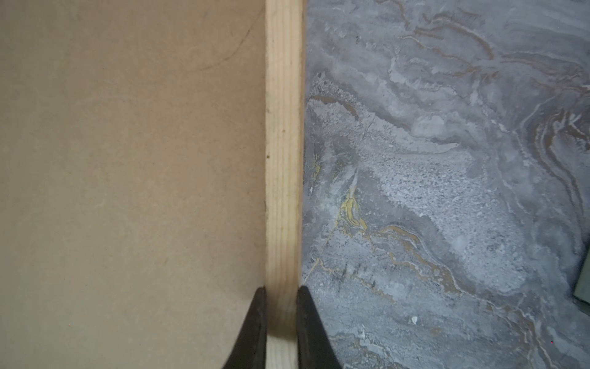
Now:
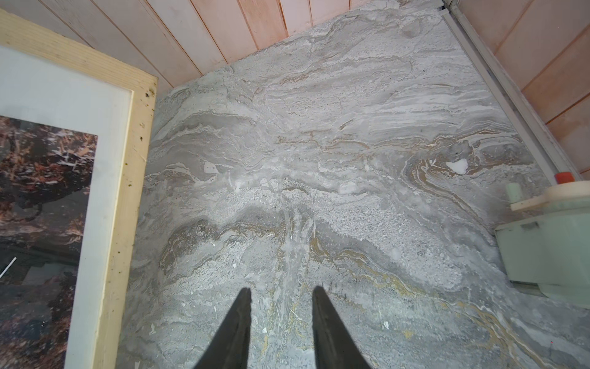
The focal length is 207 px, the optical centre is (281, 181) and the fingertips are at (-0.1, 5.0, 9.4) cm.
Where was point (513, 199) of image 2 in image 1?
out of view
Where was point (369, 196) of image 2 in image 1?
[457, 151]
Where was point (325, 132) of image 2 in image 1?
out of view
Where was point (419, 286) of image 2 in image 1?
[470, 285]
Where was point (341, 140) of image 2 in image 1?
[451, 21]
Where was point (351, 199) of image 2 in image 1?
[428, 148]
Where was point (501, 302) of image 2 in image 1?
[548, 312]
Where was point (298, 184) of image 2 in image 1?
[342, 95]
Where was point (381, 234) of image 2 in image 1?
[452, 214]
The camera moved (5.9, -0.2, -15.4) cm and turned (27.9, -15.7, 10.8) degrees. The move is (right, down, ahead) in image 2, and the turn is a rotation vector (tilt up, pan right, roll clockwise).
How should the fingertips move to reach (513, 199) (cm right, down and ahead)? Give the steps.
Match in image 1: out of view, so can't triangulate
Depth by eye: about 20.9 cm
Right of the camera: about 23.6 cm
Down from the camera: about 1.8 cm
Offset = (right, down, depth) - fingertips = (23.6, 1.8, 20.9) - (-0.1, 5.0, 9.4) = (23.7, -3.2, 11.5) cm
Is that point where the fingertips would close? no
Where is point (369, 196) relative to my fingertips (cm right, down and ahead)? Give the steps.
Match in image 1: (457, 151)
Lens distortion: small
Corrected for the turn = (457, 151) rotated by (-27.9, 15.7, -10.8) degrees = (588, 210)
Disparity in x = 588 - 369 = 219 px
Pixels from centre = 588 - 281 = 307 px
Depth = (focal length * move right - pixels from centre * move ahead) / disparity = (207 * 5.9 - 307 * (-15.4)) / 219 = (1221.3 - (-4727.8)) / 219 = 5949.1 / 219 = 27.2 cm
Right of the camera: about 11.7 cm
Down from the camera: about 1.9 cm
Offset = (right, down, depth) - fingertips = (11.7, 1.9, 27.2) - (-0.1, 5.0, 9.4) = (11.8, -3.1, 17.8) cm
Is that point where the fingertips would close? no
